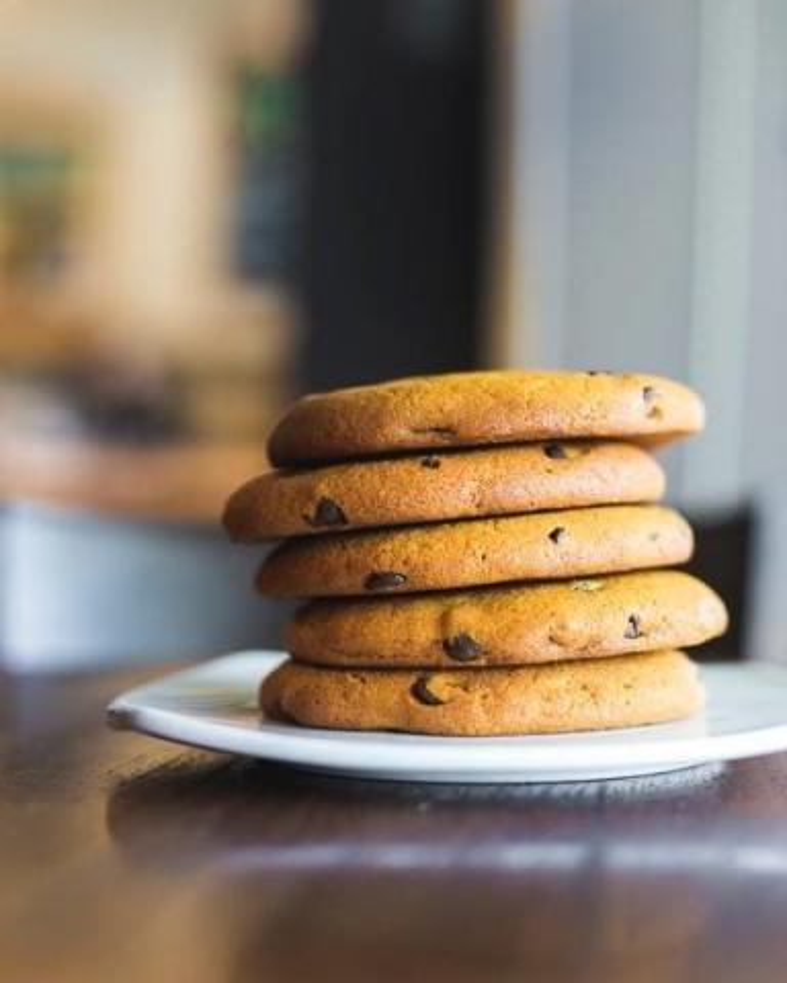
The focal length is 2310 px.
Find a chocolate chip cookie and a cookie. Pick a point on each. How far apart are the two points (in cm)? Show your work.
Chocolate chip cookie: pixel (441, 490), depth ≈ 43.9 cm
Cookie: pixel (490, 697), depth ≈ 43.8 cm
Offset across the image ≈ 4.0 cm
Depth offset = 43.9 - 43.8 = 0.1 cm
Straight-line distance = sqrt(offset across the image^2 + depth offset^2) = sqrt(4.0^2 + 0.1^2) = 4.0 cm
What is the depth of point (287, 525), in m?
0.452
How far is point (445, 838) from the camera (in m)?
0.393
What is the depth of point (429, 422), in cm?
44.4
